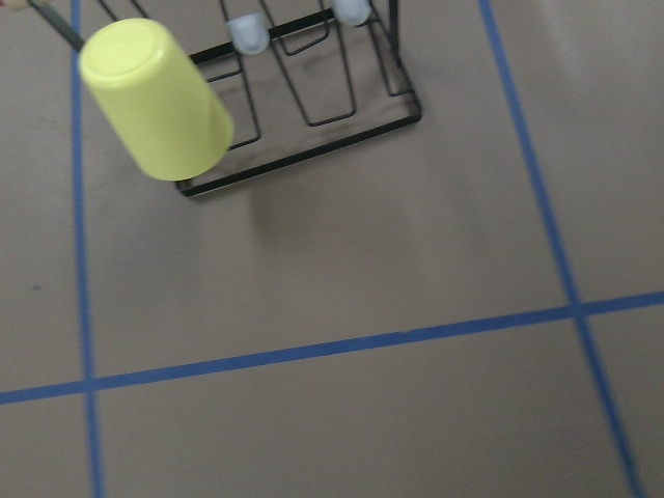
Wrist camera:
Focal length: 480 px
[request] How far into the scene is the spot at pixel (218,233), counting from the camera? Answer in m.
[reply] 0.419 m
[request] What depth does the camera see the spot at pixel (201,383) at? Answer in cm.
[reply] 40.7 cm
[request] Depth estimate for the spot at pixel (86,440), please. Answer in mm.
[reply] 419 mm
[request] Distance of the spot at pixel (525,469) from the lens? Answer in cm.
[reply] 36.1 cm
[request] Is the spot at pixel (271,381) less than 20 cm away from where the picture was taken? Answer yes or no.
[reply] no
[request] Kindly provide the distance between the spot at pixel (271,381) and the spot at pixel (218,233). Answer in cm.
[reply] 13.4 cm
